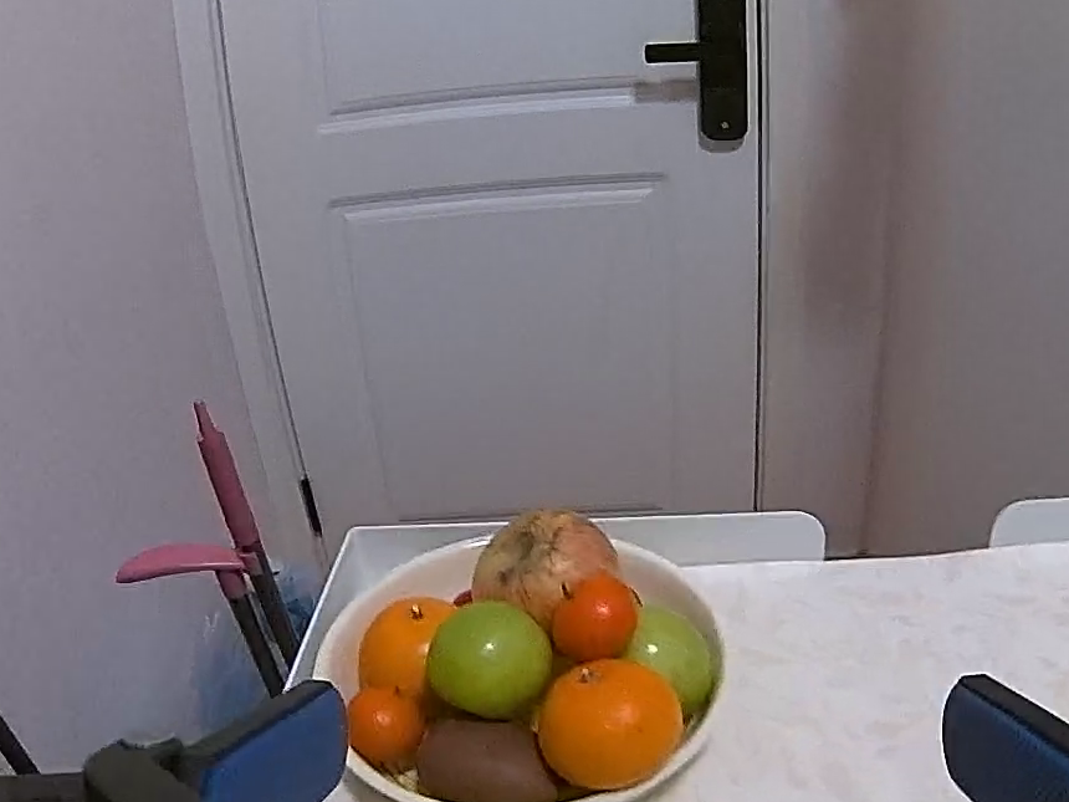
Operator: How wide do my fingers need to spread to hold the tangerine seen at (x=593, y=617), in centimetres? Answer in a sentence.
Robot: A grasp on the tangerine seen at (x=593, y=617) requires a jaw opening of about 3.3 cm.
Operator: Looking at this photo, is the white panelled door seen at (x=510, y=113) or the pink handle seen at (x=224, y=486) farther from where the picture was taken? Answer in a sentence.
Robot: In this photo, of the white panelled door seen at (x=510, y=113) and the pink handle seen at (x=224, y=486), the more distant one is the white panelled door.
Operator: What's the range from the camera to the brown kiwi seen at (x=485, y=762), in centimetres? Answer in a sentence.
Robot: The distance from the camera to the brown kiwi seen at (x=485, y=762) is 36.2 cm.
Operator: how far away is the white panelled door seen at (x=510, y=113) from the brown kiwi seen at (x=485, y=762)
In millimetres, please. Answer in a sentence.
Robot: The brown kiwi seen at (x=485, y=762) and the white panelled door seen at (x=510, y=113) are 1051 mm apart.
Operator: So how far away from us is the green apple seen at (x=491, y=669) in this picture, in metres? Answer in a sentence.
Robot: The green apple seen at (x=491, y=669) is at a depth of 0.368 m.
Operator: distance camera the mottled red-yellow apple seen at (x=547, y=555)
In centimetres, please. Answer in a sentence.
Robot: Measured from the camera, the mottled red-yellow apple seen at (x=547, y=555) is 41.1 cm away.
